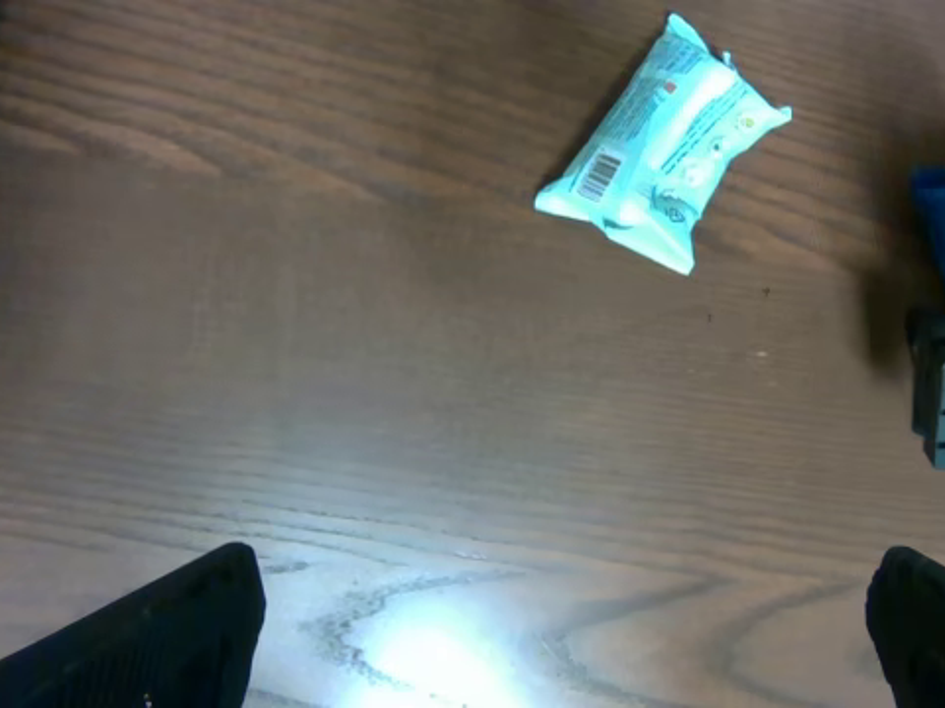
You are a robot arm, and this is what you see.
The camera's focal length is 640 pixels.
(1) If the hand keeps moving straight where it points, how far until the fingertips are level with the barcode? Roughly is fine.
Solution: That'd be 246 mm.
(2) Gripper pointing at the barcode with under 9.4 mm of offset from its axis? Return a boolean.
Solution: false
